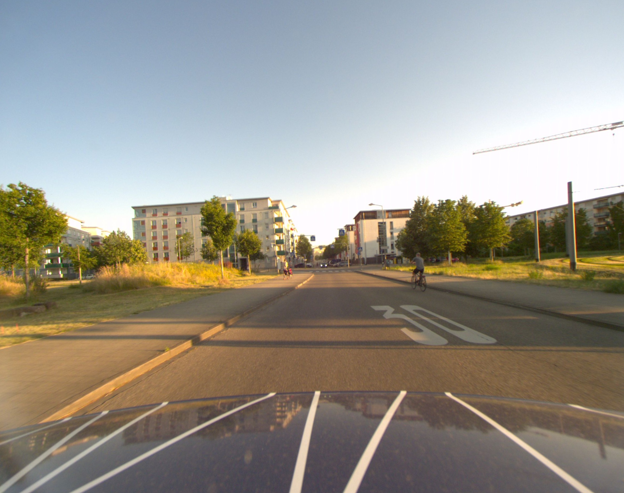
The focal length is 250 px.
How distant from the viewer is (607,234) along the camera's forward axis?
7743cm

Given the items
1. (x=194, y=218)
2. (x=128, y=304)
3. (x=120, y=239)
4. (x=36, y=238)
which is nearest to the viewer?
(x=128, y=304)

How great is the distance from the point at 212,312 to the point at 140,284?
28.4 ft

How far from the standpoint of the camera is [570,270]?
705 inches

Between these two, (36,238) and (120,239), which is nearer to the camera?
(36,238)

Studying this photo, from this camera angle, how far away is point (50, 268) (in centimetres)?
6918

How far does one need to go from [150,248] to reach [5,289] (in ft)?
187

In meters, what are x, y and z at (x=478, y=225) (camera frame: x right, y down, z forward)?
(22.51, -2.73, 33.96)

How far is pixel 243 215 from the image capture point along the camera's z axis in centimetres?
6601

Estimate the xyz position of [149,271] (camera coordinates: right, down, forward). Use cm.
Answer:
(-1076, 166, 1709)

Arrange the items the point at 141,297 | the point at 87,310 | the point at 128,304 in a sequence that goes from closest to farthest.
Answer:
1. the point at 87,310
2. the point at 128,304
3. the point at 141,297

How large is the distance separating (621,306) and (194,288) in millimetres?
17757

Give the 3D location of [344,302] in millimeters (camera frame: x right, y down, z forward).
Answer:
(1268, 2158, 9606)

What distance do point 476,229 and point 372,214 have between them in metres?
37.5

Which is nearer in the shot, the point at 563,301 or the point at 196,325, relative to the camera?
the point at 196,325

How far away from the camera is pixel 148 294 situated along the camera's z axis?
13.0 m

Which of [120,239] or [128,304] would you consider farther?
[120,239]

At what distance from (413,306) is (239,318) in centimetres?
557

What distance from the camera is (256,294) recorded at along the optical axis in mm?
12593

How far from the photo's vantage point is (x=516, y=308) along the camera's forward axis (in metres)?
7.26

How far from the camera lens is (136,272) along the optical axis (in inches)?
592

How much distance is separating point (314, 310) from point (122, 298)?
10281mm

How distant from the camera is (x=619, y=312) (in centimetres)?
594
